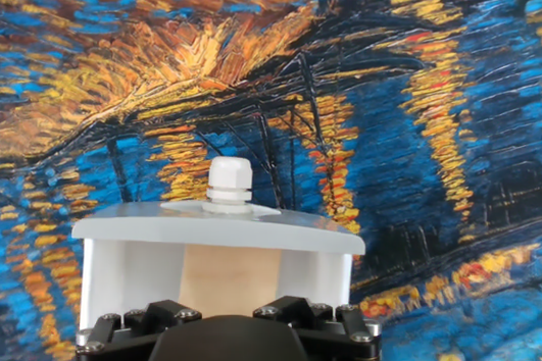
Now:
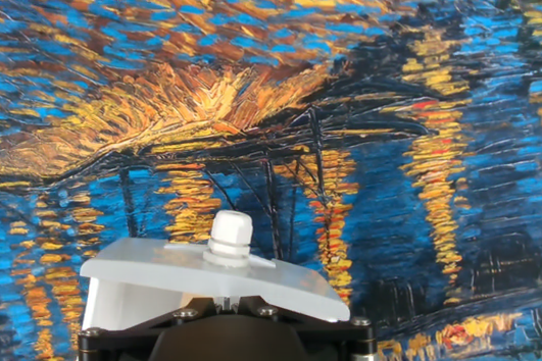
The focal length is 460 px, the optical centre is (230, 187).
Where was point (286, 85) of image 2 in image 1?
[271, 31]
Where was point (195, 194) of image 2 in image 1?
[188, 157]
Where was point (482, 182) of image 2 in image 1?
[485, 112]
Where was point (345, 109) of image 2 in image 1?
[336, 51]
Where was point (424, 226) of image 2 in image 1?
[430, 165]
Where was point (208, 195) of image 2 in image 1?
[202, 157]
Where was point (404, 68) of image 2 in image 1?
[393, 1]
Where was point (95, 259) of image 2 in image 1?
[86, 219]
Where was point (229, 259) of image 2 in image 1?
[230, 206]
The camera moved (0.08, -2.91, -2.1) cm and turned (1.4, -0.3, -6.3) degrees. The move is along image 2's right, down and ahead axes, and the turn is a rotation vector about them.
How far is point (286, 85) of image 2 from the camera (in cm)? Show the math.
Same point in image 1: (271, 31)
Lens distortion: small
Corrected for the turn = (271, 31) rotated by (-1.4, 0.3, 6.3) degrees = (289, 49)
Parallax in y = 49 - 85 = -36 px
Pixels from centre = 49 - 187 = -138 px
Depth = (focal length · move down - pixels from centre · move ahead) / parallax = (460 · (-2.91) - (-138) · (-2.1)) / (-36) = (-1338.6 - 289.8) / (-36) = -1628.4 / (-36) = 45.2 cm
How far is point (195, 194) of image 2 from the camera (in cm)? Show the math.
Same point in image 1: (188, 157)
Lens distortion: small
Corrected for the turn = (188, 157) rotated by (-1.4, 0.3, 6.3) degrees = (193, 164)
Parallax in y = 164 - 194 = -30 px
Pixels from centre = 164 - 187 = -23 px
Depth = (focal length · move down - pixels from centre · move ahead) / parallax = (460 · (-2.91) - (-23) · (-2.1)) / (-30) = (-1338.6 - 48.3) / (-30) = -1386.9 / (-30) = 46.2 cm
